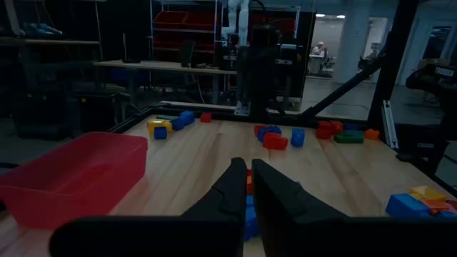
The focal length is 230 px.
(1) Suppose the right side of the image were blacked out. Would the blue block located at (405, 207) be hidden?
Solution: yes
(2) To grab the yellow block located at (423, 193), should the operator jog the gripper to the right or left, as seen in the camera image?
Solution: right
